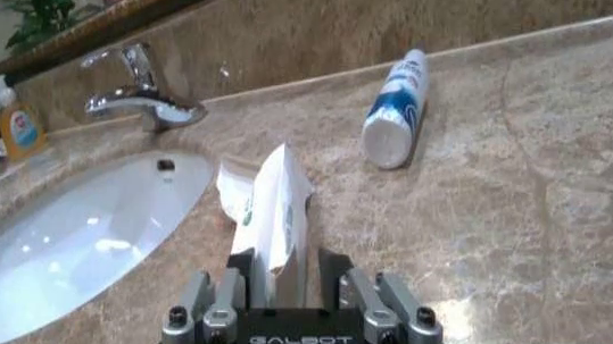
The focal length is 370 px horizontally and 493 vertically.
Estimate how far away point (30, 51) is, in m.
0.927
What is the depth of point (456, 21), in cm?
42.9
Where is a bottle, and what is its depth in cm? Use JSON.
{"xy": [394, 117], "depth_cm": 28.0}
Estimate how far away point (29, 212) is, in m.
0.623
